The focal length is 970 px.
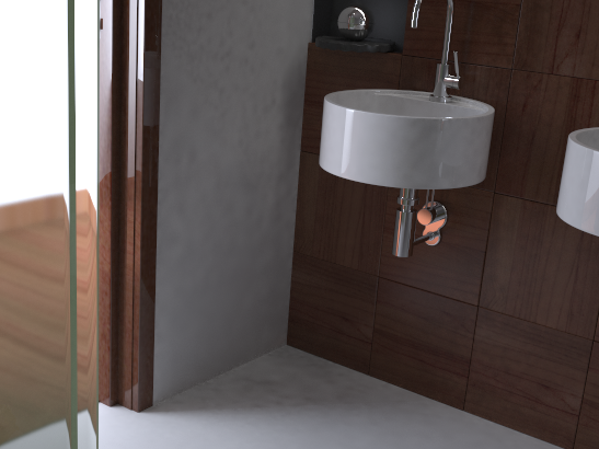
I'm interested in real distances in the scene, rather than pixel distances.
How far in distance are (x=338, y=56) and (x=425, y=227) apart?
0.54m

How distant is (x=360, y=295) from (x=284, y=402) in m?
0.41

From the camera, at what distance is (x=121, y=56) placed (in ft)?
7.77

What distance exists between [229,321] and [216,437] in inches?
17.0

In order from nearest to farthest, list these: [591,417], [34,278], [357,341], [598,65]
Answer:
1. [34,278]
2. [598,65]
3. [591,417]
4. [357,341]

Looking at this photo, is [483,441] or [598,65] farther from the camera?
[483,441]

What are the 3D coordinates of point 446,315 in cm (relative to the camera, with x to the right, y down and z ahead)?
(41, 26, 274)

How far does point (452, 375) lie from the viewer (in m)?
2.76

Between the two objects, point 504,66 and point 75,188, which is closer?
point 75,188

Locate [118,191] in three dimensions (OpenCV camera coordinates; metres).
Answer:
(-0.46, -0.09, 2.46)

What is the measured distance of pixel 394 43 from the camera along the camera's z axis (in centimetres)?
272

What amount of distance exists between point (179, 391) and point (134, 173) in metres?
0.68

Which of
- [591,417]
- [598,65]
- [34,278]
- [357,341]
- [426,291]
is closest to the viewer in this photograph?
[34,278]

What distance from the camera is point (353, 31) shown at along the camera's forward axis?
2688mm

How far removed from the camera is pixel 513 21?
2.47 metres

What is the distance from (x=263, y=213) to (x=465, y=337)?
68 cm

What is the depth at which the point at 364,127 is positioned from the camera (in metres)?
2.29

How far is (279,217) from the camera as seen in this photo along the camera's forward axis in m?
2.93

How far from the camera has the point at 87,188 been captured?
49.9 inches

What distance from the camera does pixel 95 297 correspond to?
1.32 metres

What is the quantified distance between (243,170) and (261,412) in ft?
2.22

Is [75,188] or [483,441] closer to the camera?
[75,188]

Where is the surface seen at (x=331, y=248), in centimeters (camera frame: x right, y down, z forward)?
(9, 7, 294)
